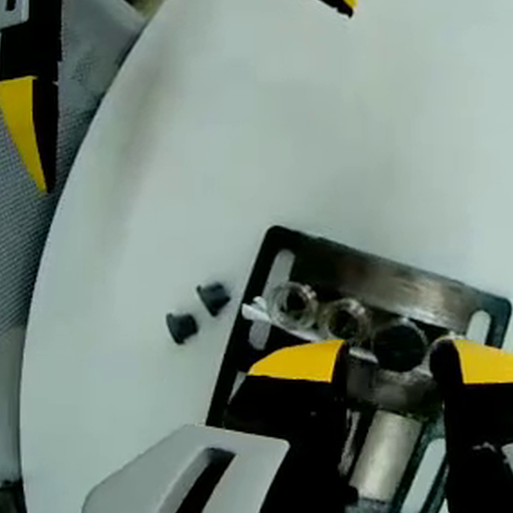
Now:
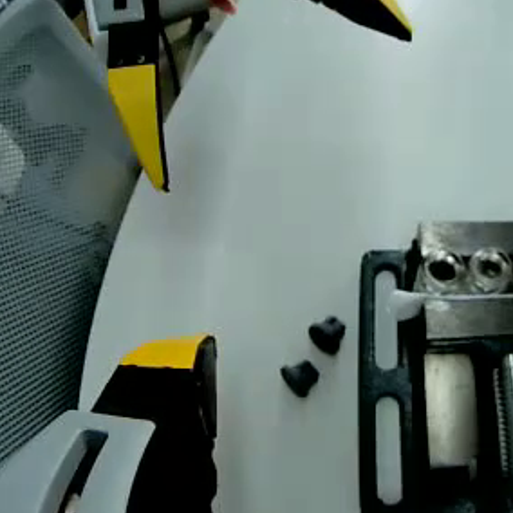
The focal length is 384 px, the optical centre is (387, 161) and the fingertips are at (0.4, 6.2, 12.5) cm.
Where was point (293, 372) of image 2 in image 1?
[175, 322]
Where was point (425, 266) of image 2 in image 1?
[281, 293]
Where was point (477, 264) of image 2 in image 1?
[334, 312]
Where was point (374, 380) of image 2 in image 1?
[243, 352]
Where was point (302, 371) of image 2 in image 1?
[181, 323]
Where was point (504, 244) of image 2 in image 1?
[387, 299]
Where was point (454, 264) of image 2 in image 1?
[308, 303]
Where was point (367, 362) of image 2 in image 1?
[238, 335]
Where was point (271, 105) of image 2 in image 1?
[246, 25]
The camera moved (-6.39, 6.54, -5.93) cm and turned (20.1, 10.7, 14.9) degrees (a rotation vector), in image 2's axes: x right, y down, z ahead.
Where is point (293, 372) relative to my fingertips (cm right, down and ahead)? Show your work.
Match in image 1: (175, 322)
Lens distortion: too large to triangulate
Estimated depth ≈ 16.5 cm
Right of the camera ≈ -4.6 cm
Down from the camera ≈ 10.4 cm
Offset = (right, down, depth) - fingertips = (-4.6, 10.4, 16.5) - (0.4, 6.2, 12.5) = (-5.0, 4.2, 4.0) cm
Would closing now pinch that exact spot? no
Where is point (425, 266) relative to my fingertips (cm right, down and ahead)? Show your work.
Match in image 1: (281, 293)
Lens distortion: significant, but it mostly cancels in the depth
Corrected for the turn = (281, 293) rotated by (-20.1, -10.7, -14.9) degrees = (234, 535)
Shift in y = 535 - 266 = 269 px
Pixels from centre = 535 - 161 = 374 px
Depth = (focal length * move down - pixels from centre * move ahead) / shift = (384 * 6.54 - 374 * (-5.93)) / 269 = (2511.36 - (-2217.82)) / 269 = 4729.18 / 269 = 17.6 cm
Right of the camera ≈ 1.8 cm
Down from the camera ≈ 5.0 cm
Offset = (right, down, depth) - fingertips = (1.8, 5.0, 17.6) - (0.4, 6.2, 12.5) = (1.4, -1.2, 5.1) cm
Would closing now pinch that exact spot? no
